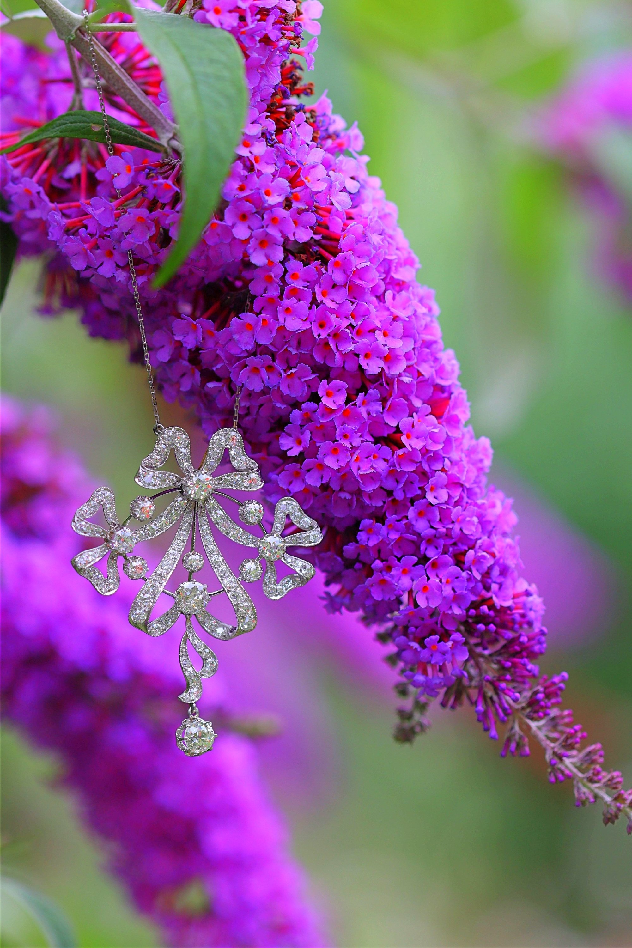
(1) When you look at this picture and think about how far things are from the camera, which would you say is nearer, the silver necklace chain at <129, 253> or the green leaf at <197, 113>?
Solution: green leaf
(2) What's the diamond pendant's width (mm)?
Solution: 50
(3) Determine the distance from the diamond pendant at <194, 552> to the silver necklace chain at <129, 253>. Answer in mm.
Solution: 62
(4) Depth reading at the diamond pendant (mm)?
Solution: 246
